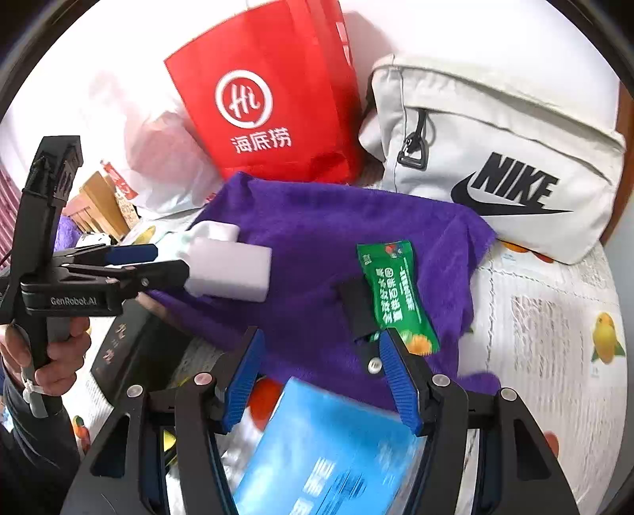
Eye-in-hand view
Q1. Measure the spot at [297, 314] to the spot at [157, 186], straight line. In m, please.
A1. 0.327 metres

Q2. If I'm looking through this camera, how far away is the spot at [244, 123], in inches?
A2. 10.6 inches

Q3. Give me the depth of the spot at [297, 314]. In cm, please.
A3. 21.9 centimetres

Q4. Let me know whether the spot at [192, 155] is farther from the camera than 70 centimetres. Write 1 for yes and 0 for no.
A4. 0

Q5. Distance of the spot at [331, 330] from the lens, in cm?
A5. 20.2 centimetres

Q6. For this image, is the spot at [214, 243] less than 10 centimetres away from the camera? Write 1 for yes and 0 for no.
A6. 0

